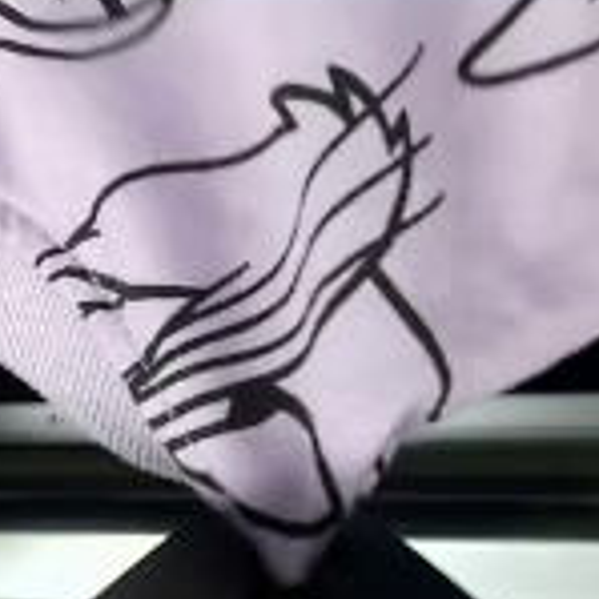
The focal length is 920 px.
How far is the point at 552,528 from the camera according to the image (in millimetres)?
250

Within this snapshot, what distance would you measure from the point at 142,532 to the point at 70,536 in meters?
0.024

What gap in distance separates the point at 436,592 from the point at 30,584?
19.0 centimetres

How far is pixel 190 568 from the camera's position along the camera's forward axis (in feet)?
0.467

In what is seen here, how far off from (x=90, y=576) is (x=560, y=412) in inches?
5.93

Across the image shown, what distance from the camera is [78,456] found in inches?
10.64

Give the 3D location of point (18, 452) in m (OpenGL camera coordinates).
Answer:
(-0.085, -0.046, -0.273)

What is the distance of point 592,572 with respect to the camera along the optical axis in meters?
0.251

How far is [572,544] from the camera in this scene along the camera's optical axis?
0.820 feet

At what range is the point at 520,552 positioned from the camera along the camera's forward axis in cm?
25.3

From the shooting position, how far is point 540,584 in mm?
255

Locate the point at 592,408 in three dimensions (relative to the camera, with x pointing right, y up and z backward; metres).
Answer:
(0.076, -0.028, -0.240)

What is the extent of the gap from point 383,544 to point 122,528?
139 mm

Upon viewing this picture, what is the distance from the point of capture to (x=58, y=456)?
0.271 metres

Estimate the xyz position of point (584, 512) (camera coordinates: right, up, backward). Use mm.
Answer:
(77, -57, -247)

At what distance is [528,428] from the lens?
24.5 centimetres

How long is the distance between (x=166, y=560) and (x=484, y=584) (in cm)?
13.9

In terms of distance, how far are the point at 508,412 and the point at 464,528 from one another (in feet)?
0.120
